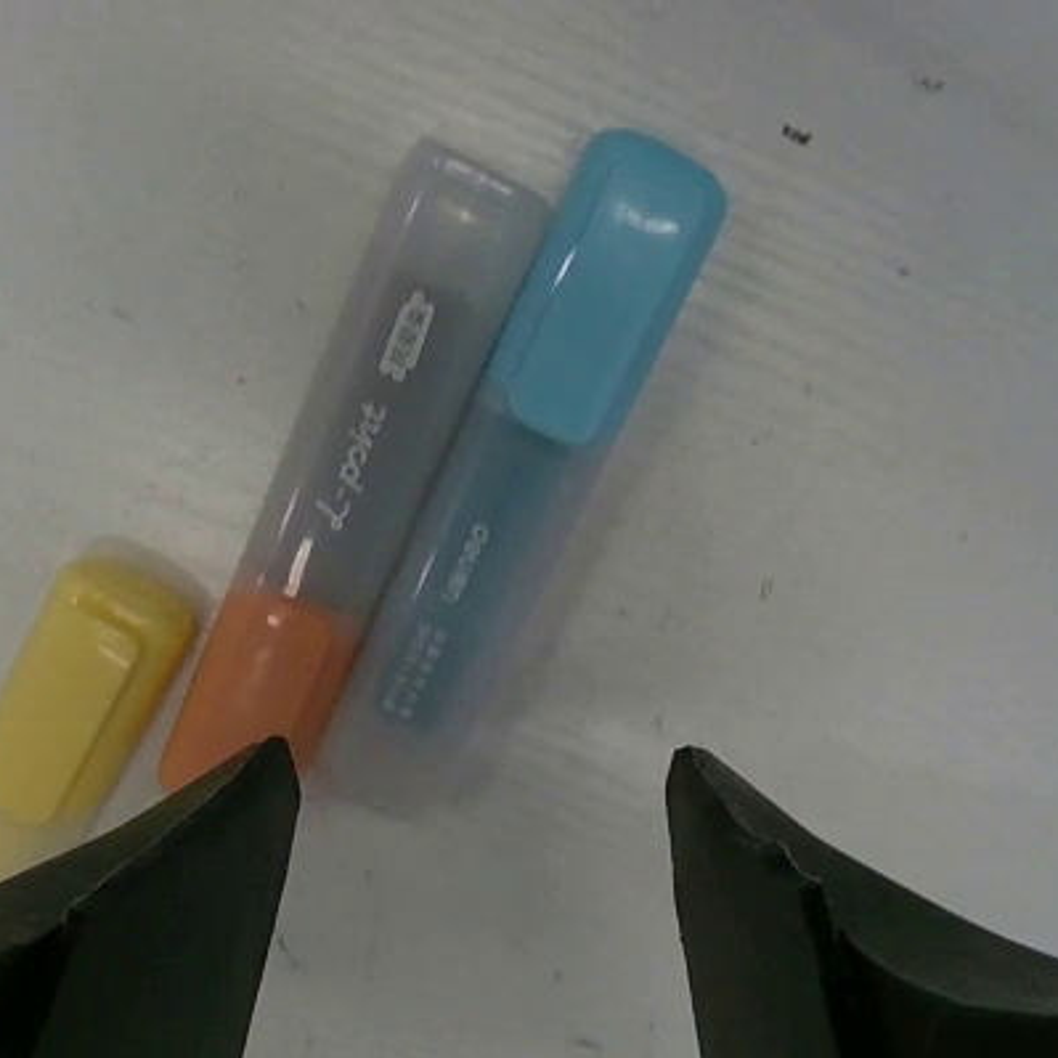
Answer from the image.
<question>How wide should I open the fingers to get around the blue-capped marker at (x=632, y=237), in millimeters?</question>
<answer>Roughly 23 millimeters.</answer>
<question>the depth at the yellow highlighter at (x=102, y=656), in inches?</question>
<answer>Roughly 6.7 inches.</answer>
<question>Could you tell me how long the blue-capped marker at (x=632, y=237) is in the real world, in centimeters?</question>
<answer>Roughly 12.2 centimeters.</answer>
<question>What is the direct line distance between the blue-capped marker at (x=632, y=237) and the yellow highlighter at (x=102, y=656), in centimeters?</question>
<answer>Roughly 10.6 centimeters.</answer>
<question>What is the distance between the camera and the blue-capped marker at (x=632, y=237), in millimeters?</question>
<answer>Roughly 151 millimeters.</answer>
